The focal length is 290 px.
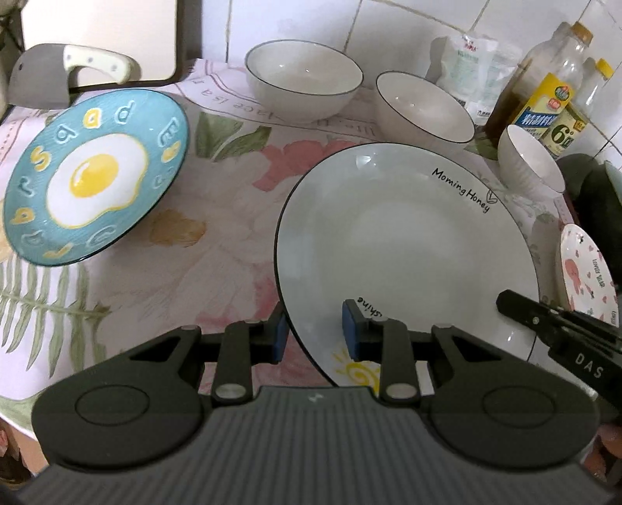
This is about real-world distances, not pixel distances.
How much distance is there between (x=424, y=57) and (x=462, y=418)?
41.6cm

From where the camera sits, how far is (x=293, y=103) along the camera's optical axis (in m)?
0.237

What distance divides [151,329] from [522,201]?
452 millimetres

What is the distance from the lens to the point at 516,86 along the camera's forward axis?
0.320 meters

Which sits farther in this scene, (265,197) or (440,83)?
(440,83)

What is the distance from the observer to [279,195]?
243 mm

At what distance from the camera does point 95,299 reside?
16.9cm

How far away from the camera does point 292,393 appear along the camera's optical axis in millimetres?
58

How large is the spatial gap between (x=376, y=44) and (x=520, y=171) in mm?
245

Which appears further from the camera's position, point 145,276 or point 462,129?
point 462,129

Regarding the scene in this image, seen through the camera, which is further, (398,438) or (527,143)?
(527,143)

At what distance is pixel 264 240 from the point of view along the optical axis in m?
0.222

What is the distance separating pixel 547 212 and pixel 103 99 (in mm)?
612

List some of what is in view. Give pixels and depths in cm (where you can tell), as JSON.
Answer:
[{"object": "blue fried-egg plate", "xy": [93, 175], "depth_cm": 20.8}, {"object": "flowered cloth", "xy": [218, 241], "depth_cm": 21.3}, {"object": "large white plate", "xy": [404, 249], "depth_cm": 20.0}, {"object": "cleaver", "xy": [43, 78]}]

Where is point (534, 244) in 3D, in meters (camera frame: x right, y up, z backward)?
(0.285, -0.006, -0.295)

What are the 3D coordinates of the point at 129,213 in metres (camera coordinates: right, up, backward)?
(-0.146, 0.021, -0.196)

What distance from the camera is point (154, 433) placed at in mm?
40

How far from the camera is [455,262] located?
0.652ft
